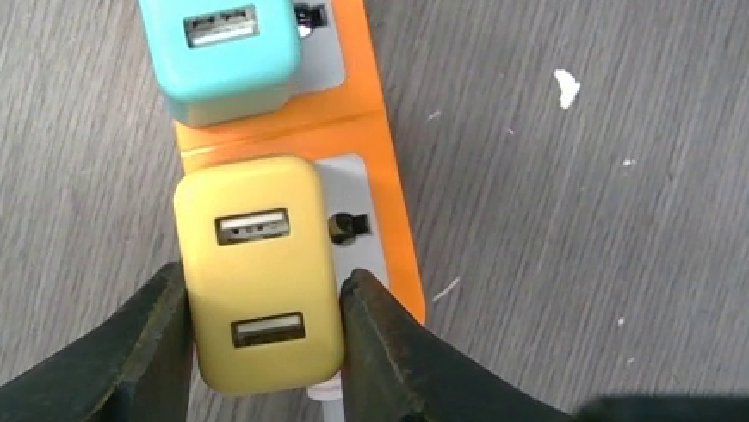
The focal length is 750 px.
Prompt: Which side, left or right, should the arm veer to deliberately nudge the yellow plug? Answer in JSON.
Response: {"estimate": "left"}

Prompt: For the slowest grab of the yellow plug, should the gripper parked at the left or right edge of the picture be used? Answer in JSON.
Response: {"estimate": "right"}

